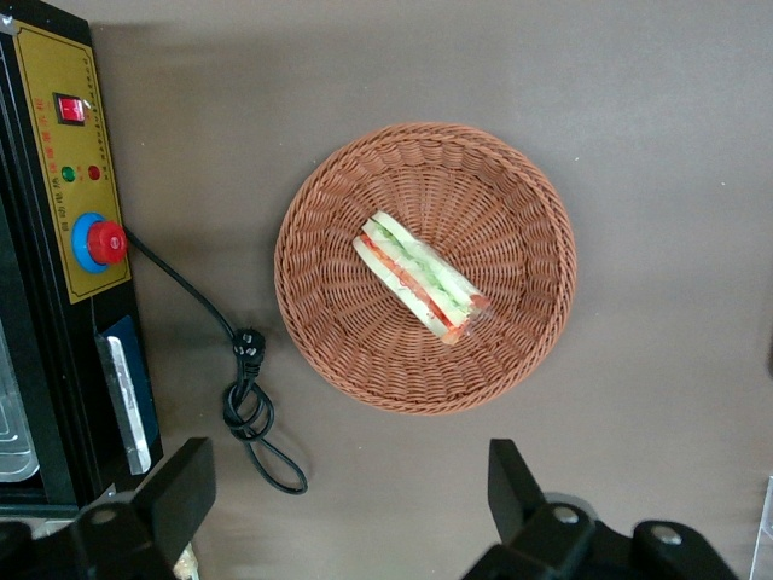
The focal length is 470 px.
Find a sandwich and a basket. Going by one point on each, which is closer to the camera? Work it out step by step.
Sandwich: pixel (422, 277), depth ≈ 41.9 cm
Basket: pixel (314, 314), depth ≈ 50.1 cm
Compare the depths: 41.9 < 50.1
Closer to the camera: sandwich
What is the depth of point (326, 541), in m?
0.622
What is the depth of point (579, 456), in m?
0.567
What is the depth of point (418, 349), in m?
0.527
